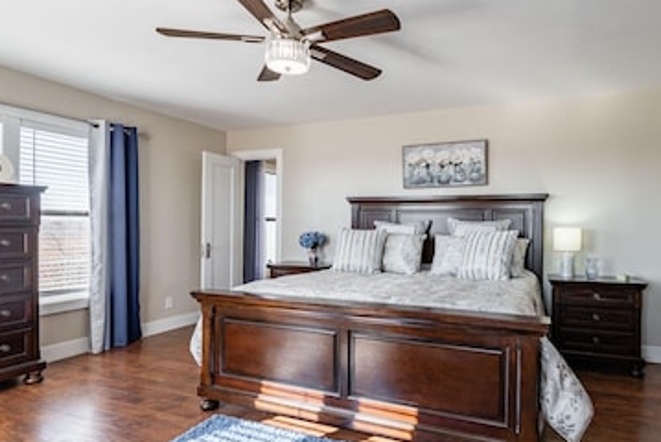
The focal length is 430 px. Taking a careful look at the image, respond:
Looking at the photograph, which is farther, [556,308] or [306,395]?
[556,308]

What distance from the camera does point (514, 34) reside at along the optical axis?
103 inches

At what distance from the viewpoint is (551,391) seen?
1.88 meters

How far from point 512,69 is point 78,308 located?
14.3 feet

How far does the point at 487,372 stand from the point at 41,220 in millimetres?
3739

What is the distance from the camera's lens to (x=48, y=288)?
426cm

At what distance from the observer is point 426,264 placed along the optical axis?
4176 mm

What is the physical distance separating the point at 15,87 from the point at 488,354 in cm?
421

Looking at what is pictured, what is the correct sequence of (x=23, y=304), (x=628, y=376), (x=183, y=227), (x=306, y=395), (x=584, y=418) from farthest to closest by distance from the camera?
(x=183, y=227)
(x=23, y=304)
(x=628, y=376)
(x=306, y=395)
(x=584, y=418)

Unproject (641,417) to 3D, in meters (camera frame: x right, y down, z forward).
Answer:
(1.94, 1.22, 2.36)

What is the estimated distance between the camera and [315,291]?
9.10ft

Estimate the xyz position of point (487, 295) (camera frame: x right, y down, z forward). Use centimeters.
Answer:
(98, 46, 252)

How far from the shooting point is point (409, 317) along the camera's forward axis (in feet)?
7.27

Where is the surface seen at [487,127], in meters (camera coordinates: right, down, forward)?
(1.61, -0.94, 4.16)

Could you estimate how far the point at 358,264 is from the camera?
397cm

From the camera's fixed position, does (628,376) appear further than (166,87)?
No

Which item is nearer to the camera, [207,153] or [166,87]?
[166,87]

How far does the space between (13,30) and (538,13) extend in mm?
3279

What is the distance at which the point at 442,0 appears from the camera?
229 centimetres

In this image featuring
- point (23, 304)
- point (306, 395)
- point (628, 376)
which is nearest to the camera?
point (306, 395)

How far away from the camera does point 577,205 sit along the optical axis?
368 cm

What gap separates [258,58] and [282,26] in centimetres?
122

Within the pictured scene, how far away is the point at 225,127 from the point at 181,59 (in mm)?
2296
